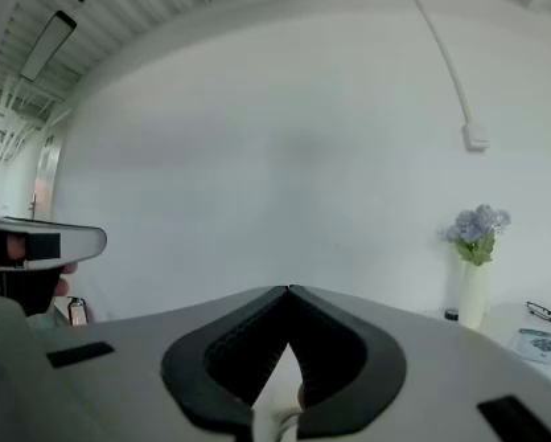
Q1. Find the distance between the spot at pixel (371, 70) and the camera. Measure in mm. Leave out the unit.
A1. 583

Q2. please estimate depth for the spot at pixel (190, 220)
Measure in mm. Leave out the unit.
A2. 788

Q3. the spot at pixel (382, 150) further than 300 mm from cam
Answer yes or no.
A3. Yes

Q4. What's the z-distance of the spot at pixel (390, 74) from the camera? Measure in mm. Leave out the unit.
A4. 562

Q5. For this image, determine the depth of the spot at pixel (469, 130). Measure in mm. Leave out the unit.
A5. 457

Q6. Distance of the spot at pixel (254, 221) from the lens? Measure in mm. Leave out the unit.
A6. 707

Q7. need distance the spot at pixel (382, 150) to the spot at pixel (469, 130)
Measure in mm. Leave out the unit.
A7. 335

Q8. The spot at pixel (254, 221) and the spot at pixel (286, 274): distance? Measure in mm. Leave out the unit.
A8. 212

